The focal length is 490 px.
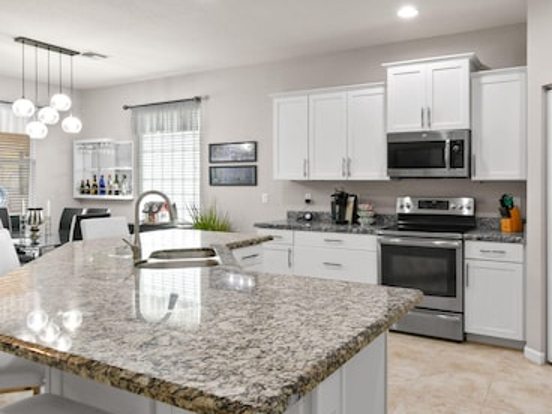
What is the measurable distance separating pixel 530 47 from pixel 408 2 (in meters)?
0.94

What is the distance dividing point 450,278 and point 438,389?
3.52ft

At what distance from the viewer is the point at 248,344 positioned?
116 centimetres

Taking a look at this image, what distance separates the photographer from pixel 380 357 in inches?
63.1

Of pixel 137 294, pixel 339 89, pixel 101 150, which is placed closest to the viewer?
pixel 137 294

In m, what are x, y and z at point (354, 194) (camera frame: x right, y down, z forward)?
(0.80, -0.13, 4.91)

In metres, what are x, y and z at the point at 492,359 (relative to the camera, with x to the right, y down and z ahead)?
(1.57, 1.10, 3.47)

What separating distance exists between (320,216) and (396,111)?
57.9 inches

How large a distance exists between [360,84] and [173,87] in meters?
2.72

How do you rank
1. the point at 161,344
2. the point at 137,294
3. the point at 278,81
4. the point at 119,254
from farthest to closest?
the point at 278,81 → the point at 119,254 → the point at 137,294 → the point at 161,344

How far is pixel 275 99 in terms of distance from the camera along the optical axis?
500 cm

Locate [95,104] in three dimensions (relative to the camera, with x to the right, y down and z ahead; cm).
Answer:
(-250, -144, 705)

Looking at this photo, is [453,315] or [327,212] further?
[327,212]

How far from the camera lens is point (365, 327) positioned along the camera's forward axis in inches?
50.1

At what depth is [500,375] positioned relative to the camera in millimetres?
3167

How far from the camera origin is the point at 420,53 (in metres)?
4.52

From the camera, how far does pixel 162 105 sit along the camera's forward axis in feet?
20.6

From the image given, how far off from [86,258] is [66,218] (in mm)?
4001

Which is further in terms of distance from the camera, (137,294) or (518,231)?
(518,231)

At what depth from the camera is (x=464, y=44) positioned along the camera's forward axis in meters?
4.28

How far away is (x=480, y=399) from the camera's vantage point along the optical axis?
2826 millimetres

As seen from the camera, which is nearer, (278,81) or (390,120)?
(390,120)

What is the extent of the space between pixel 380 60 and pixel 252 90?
1553 millimetres
